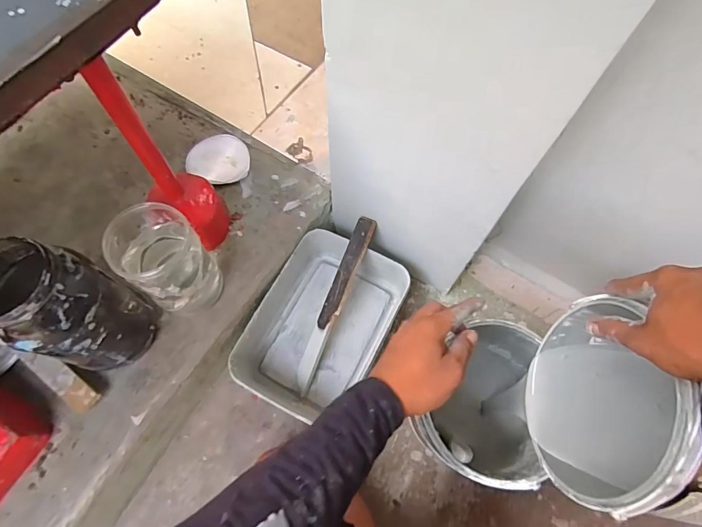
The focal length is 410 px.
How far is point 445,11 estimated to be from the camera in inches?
12.23

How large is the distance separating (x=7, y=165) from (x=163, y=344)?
45.0 centimetres

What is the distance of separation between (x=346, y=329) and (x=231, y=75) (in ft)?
1.723

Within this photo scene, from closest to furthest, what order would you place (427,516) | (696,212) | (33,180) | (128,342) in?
(696,212), (128,342), (427,516), (33,180)

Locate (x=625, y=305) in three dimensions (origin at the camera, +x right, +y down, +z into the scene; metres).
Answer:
(0.248, 0.038, 0.365)

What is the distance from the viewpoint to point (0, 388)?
58.1 cm

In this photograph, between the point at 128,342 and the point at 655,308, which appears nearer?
the point at 655,308

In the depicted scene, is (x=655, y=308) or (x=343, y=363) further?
(x=343, y=363)

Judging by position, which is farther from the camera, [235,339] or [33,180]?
[33,180]

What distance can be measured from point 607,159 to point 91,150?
2.580 ft

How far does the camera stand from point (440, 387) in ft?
1.164

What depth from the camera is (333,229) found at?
0.745 meters

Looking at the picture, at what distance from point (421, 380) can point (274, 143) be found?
519 millimetres

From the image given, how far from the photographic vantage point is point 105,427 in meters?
0.535

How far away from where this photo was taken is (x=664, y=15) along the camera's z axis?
0.294m

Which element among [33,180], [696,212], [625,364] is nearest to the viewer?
[696,212]

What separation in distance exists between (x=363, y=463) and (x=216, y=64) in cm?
76.5

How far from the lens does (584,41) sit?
0.877ft

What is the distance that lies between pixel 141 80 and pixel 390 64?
0.633m

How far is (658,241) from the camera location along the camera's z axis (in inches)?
17.73

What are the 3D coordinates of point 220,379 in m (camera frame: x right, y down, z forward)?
(-0.214, 0.190, 0.666)

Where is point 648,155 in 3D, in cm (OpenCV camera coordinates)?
(27.7, -10.1, 37.7)

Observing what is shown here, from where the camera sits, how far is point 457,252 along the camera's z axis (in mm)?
568
